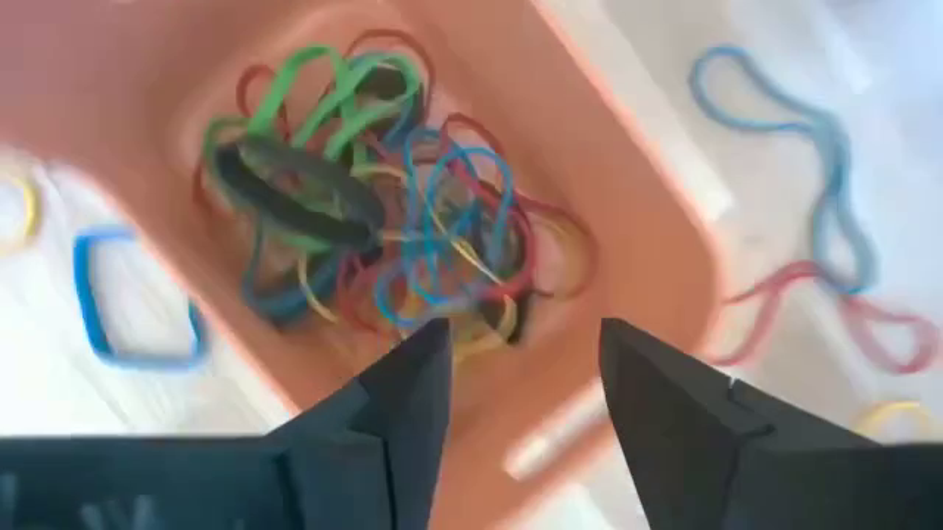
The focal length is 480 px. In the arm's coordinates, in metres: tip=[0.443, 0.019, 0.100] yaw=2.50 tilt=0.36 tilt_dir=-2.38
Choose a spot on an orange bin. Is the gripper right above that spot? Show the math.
Orange bin: pixel (123, 66)
Going straight down, the gripper lands at: (482, 308)
Offset right in the picture ≈ -0.124 m
Offset up in the picture ≈ 0.084 m
Picture right, in the arm's axes = (cos(yaw), sin(yaw)) = (cos(2.50), sin(2.50)) = (-0.801, 0.598)
Picture up, in the arm's axes = (-sin(yaw), cos(yaw)) = (-0.598, -0.801)
Move = offset right × picture right + offset up × picture up = -0.124 × (-0.801, 0.598) + 0.084 × (-0.598, -0.801) = (0.049, -0.141) m
New position = tip + move = (0.443, 0.019) + (0.049, -0.141) = (0.492, -0.122) m
Distance to move = √(0.049² + (-0.141)²) = 0.149 m
Lined up (within 0.02 m)? 0.149 ≥ 0.02, so no
